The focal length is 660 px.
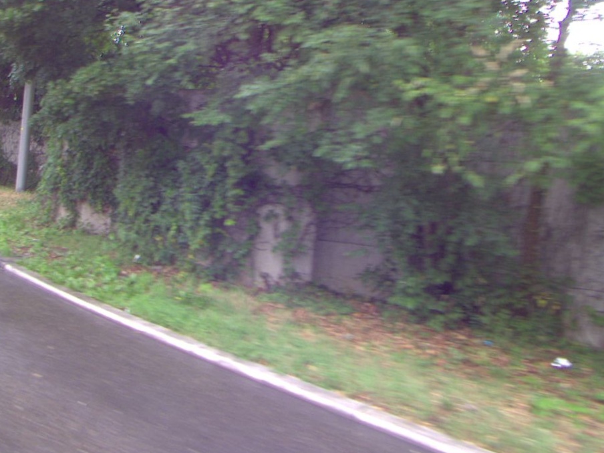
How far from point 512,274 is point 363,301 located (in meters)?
2.16

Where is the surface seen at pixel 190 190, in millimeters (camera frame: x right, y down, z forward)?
(-1694, -516, 9821)

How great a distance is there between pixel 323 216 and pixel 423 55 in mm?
4625

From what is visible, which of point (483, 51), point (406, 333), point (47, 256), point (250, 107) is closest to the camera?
point (483, 51)

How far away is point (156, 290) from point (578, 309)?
5403 millimetres

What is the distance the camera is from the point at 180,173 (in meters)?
10.2

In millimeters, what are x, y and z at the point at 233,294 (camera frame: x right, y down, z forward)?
(-966, 905, 9145)

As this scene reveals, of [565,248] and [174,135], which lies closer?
[565,248]

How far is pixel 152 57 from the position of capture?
7.64 m

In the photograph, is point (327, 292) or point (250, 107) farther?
point (327, 292)

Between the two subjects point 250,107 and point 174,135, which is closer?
point 250,107

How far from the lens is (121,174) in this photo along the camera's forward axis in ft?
37.4

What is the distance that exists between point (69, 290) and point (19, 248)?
3305 millimetres

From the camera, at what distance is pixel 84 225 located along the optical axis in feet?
46.1

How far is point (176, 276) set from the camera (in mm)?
10308

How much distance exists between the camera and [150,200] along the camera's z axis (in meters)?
10.7

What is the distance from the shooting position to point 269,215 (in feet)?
33.7

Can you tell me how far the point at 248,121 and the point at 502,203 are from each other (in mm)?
3299

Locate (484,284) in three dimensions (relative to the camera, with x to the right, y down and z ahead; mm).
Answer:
(2294, 703, 8737)

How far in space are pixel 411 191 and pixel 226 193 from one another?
2962 millimetres

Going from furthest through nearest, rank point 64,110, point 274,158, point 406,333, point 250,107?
point 64,110 > point 274,158 > point 250,107 > point 406,333

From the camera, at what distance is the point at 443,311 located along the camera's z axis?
8.59 metres

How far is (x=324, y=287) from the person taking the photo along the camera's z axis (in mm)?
11059
